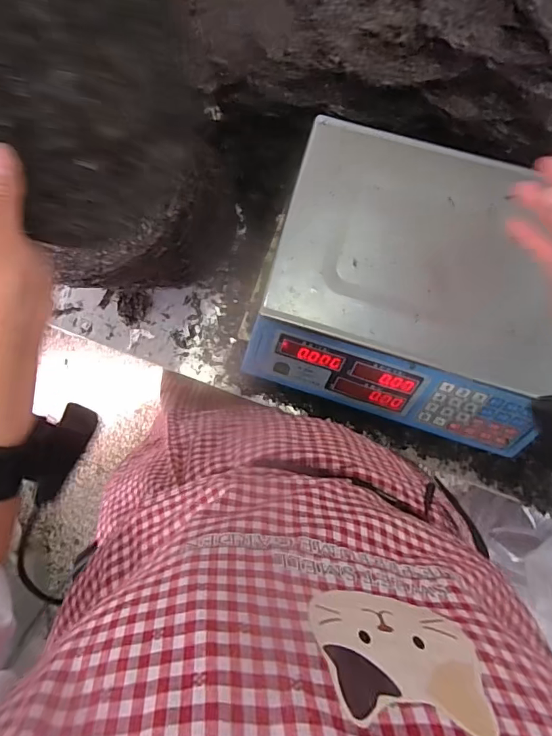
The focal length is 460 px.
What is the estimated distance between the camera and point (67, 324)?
2.116ft

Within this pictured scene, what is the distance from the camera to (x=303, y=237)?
0.470 meters

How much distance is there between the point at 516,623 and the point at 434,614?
99 mm

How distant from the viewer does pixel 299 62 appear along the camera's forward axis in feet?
1.504

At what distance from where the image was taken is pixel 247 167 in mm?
634

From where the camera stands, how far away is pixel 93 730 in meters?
0.167

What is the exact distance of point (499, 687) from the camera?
0.204m

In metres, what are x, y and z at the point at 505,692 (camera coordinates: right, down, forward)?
(0.085, 0.120, 0.203)

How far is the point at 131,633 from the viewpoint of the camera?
197mm

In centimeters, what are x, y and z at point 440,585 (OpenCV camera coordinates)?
(7.9, 10.5, 25.4)

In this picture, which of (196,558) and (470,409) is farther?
(470,409)

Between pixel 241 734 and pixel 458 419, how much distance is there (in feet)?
1.510

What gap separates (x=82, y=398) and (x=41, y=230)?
1.156m

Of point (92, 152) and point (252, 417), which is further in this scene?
point (252, 417)

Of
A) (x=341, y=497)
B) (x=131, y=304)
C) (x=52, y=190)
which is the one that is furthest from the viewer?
(x=131, y=304)

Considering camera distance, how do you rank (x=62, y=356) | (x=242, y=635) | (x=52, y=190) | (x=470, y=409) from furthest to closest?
(x=62, y=356) → (x=470, y=409) → (x=52, y=190) → (x=242, y=635)

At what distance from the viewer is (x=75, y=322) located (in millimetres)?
647

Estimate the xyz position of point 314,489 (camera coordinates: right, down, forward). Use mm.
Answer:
(22, 73, 301)

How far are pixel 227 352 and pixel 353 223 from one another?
0.280 meters

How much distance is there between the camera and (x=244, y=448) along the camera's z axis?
1.353ft

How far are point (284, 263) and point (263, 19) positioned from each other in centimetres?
28.1

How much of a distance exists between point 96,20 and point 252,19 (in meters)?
0.316

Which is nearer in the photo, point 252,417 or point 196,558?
point 196,558
